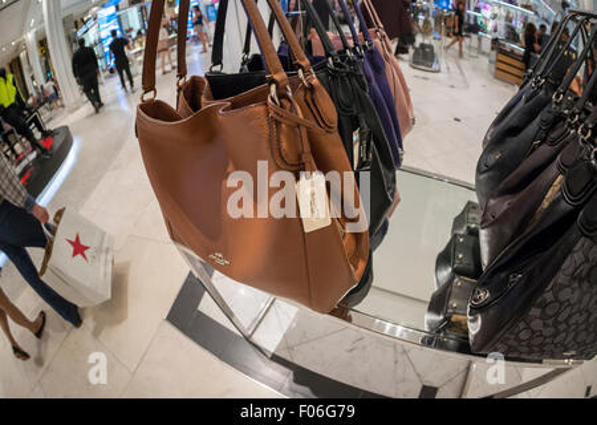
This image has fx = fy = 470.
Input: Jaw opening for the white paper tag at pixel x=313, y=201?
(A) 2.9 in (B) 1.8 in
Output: B
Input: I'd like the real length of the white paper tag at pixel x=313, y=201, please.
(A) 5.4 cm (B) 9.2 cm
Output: B
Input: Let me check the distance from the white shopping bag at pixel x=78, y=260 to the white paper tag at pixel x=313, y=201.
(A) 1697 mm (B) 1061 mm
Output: B
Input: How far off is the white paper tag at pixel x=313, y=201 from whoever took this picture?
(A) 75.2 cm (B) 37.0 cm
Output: A
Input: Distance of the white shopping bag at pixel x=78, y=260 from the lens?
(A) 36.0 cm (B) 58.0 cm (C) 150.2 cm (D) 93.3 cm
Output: C
